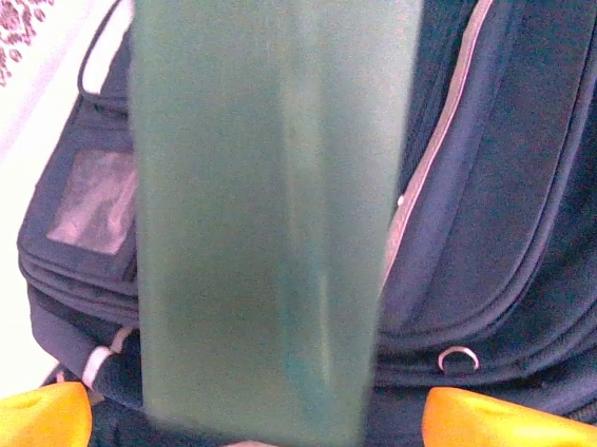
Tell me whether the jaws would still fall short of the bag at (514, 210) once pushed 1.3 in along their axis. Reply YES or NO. YES
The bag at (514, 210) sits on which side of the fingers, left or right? Right
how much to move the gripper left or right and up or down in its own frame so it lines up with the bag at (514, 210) 3.7 in right and 0.8 in up
